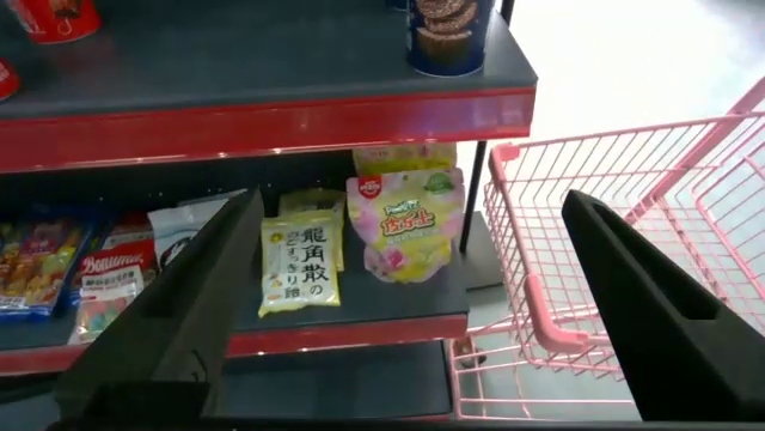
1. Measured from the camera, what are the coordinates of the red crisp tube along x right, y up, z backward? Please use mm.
(-303, 183, -365)
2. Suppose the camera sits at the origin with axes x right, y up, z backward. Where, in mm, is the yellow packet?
(-135, -114, -658)
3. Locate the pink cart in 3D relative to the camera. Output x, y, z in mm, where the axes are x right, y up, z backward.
(505, 74, -664)
